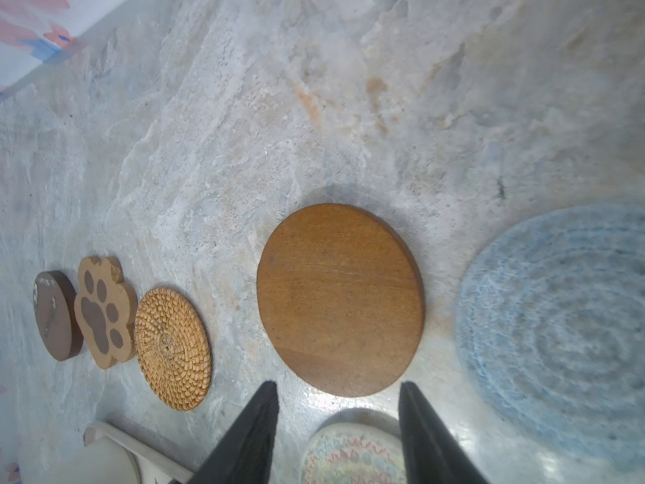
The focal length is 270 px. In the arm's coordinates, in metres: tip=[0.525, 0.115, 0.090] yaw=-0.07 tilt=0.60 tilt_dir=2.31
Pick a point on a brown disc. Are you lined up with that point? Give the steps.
Brown disc: at (338, 276)
Going straight down, the gripper lands at: (383, 332)
Error right in the picture ≈ -0.027 m
Error up in the picture ≈ 0.027 m
Picture right, in the arm's axes = (cos(yaw), sin(yaw)) = (cos(-0.07), sin(-0.07)) = (0.998, -0.070)
Picture up, in the arm's axes = (-sin(yaw), cos(yaw)) = (0.070, 0.998)
Move = error right × picture right + error up × picture up = -0.027 × (0.998, -0.070) + 0.027 × (0.070, 0.998) = (-0.025, 0.029) m
New position = tip + move = (0.525, 0.115) + (-0.025, 0.029) = (0.500, 0.144) m
Distance to move = √((-0.025)² + 0.029²) = 0.038 m
Lined up (within 0.02 m)? 0.038 ≥ 0.02, so no
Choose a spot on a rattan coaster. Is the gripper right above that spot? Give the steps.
Rattan coaster: at (171, 340)
Going straight down, the gripper lands at: (383, 332)
Error right in the picture ≈ -0.196 m
Error up in the picture ≈ -0.042 m
Picture right, in the arm's axes = (cos(yaw), sin(yaw)) = (cos(-0.07), sin(-0.07)) = (0.998, -0.070)
Picture up, in the arm's axes = (-sin(yaw), cos(yaw)) = (0.070, 0.998)
Move = error right × picture right + error up × picture up = -0.196 × (0.998, -0.070) + (-0.042) × (0.070, 0.998) = (-0.199, -0.028) m
New position = tip + move = (0.525, 0.115) + (-0.199, -0.028) = (0.326, 0.087) m
Distance to move = √((-0.199)² + (-0.028)²) = 0.201 m
Lined up (within 0.02 m)? 0.201 ≥ 0.02, so no
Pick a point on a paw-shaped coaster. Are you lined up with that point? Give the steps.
Paw-shaped coaster: at (107, 299)
Going straight down, the gripper lands at: (383, 332)
Error right in the picture ≈ -0.300 m
Error up in the picture ≈ -0.019 m (as if seen from straight overhead; perspective puts the point's pixel above the landing spot)
Picture right, in the arm's axes = (cos(yaw), sin(yaw)) = (cos(-0.07), sin(-0.07)) = (0.998, -0.070)
Picture up, in the arm's axes = (-sin(yaw), cos(yaw)) = (0.070, 0.998)
Move = error right × picture right + error up × picture up = -0.300 × (0.998, -0.070) + (-0.019) × (0.070, 0.998) = (-0.301, 0.002) m
New position = tip + move = (0.525, 0.115) + (-0.301, 0.002) = (0.224, 0.117) m
Distance to move = √((-0.301)² + 0.002²) = 0.301 m
Lined up (within 0.02 m)? 0.301 ≥ 0.02, so no
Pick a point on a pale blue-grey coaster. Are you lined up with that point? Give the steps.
Pale blue-grey coaster: at (601, 308)
Going straight down, the gripper lands at: (383, 332)
Error right in the picture ≈ 0.092 m
Error up in the picture ≈ 0.023 m
Picture right, in the arm's axes = (cos(yaw), sin(yaw)) = (cos(-0.07), sin(-0.07)) = (0.998, -0.070)
Picture up, in the arm's axes = (-sin(yaw), cos(yaw)) = (0.070, 0.998)
Move = error right × picture right + error up × picture up = 0.092 × (0.998, -0.070) + 0.023 × (0.070, 0.998) = (0.093, 0.017) m
New position = tip + move = (0.525, 0.115) + (0.093, 0.017) = (0.618, 0.132) m
Distance to move = √(0.093² + 0.017²) = 0.095 m
Lined up (within 0.02 m)? 0.095 ≥ 0.02, so no
